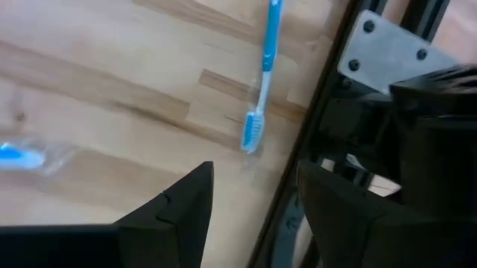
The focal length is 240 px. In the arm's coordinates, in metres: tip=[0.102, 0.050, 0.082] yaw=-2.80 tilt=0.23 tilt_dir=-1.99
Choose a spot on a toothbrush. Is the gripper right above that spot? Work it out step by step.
Toothbrush: pixel (254, 126)
Where the gripper would land: (232, 132)
Offset right in the picture ~ 0.016 m
Offset up in the picture ~ 0.006 m
Picture right, in the arm's axes = (cos(yaw), sin(yaw)) = (cos(-2.80), sin(-2.80)) = (-0.942, -0.335)
Picture up, in the arm's axes = (-sin(yaw), cos(yaw)) = (0.335, -0.942)
Move = offset right * picture right + offset up * picture up = 0.016 * (-0.942, -0.335) + 0.006 * (0.335, -0.942) = (-0.013, -0.011) m
Goal = tip + move = (0.102, 0.050) + (-0.013, -0.011) = (0.089, 0.039) m
Distance to move = sqrt((-0.013)**2 + (-0.011)**2) = 0.017 m
Lined up (within 0.02 m)? 0.017 < 0.02, so yes
